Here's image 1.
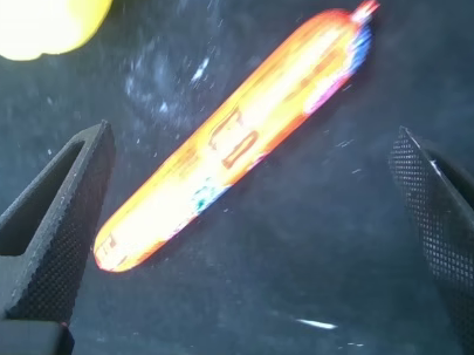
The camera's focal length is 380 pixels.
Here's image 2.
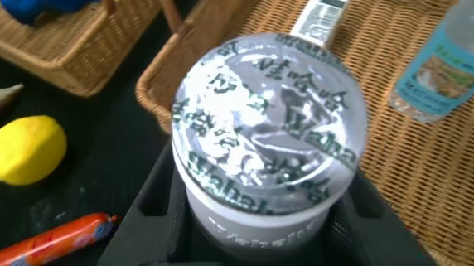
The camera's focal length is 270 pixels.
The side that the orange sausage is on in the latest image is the left.
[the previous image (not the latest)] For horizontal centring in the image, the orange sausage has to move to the left.
